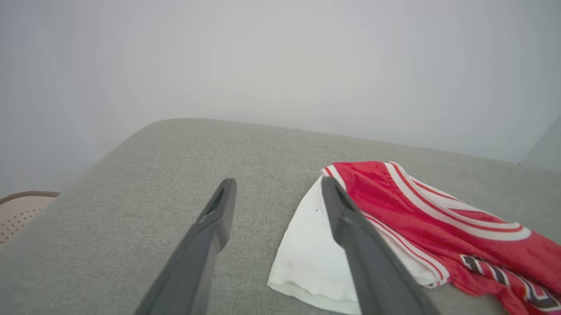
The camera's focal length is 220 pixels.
Q: I'd like the distance from the camera to the spot at x=293, y=219. Give it in cm. Just the number.
A: 22.9
Q: Is it the case that the spot at x=503, y=285 is closer to the camera than the spot at x=335, y=186?
A: Nope.
Q: Is the spot at x=146, y=51 nearer than 80 cm to the camera or not?
A: Yep.
Q: What's the extra depth of the spot at x=54, y=54 beyond the spot at x=414, y=39? Give it in cm. Just the number.
A: 8.5
Q: Estimate how far from the lens the spot at x=310, y=237 is. Give it in cm. Just the number.
A: 21.4
Q: Measure how far the spot at x=293, y=219 and the spot at x=503, y=285 are from each other. Give it in cm. Just the number.
A: 19.5
